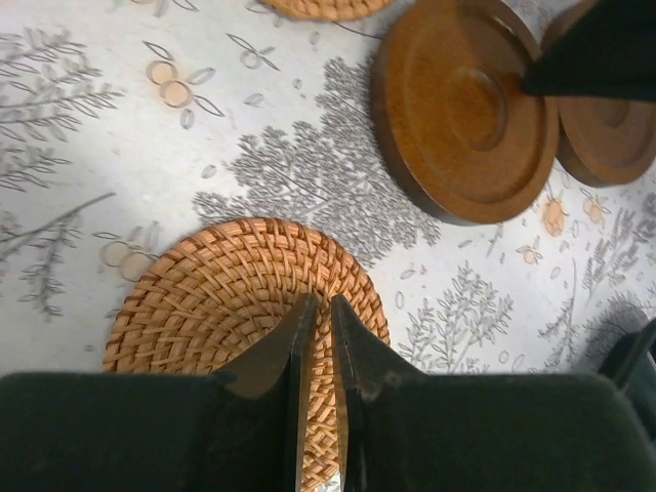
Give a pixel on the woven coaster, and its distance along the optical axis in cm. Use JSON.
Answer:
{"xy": [227, 297], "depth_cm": 13.8}

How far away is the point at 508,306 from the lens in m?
0.21

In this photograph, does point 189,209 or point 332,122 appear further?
point 332,122

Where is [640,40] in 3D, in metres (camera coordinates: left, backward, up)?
(-0.121, -0.154, 0.082)

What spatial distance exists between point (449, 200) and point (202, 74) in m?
0.11

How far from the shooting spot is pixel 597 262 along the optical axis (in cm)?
23.9

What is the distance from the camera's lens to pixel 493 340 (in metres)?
0.20

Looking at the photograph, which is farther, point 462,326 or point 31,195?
point 462,326

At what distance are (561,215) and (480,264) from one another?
0.224ft

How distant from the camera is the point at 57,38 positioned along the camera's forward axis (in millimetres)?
123

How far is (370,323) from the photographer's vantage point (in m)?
0.16

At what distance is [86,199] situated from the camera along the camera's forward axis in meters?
0.13

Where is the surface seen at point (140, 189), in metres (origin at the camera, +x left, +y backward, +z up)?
(0.063, -0.133, 0.021)

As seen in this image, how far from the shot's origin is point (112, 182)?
12.9 centimetres

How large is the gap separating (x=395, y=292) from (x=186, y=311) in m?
0.09

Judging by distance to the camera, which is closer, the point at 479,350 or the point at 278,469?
the point at 278,469

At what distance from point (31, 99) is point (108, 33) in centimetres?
3.2

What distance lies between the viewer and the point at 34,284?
0.393 ft
